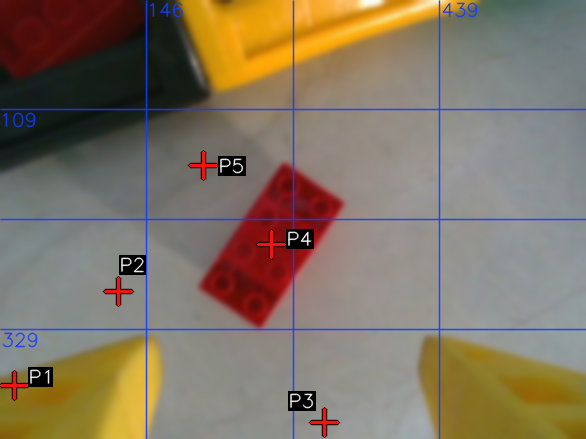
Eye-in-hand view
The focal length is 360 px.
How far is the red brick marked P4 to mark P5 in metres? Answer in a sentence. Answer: The direct distance between the red brick marked P4 and mark P5 works out to 0.053 metres.
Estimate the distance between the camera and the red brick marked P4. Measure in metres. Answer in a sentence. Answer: Relative to the camera, the red brick marked P4 sits at a depth of 0.149 metres.
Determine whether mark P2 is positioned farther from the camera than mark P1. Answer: Yes.
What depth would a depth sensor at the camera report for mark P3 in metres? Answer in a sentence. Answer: The depth of mark P3 is 0.166 metres.
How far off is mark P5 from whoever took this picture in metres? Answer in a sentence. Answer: From the lens, mark P5 is about 0.170 metres away.
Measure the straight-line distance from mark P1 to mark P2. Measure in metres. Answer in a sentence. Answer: The 3D distance between mark P1 and mark P2 comes to 0.104 metres.
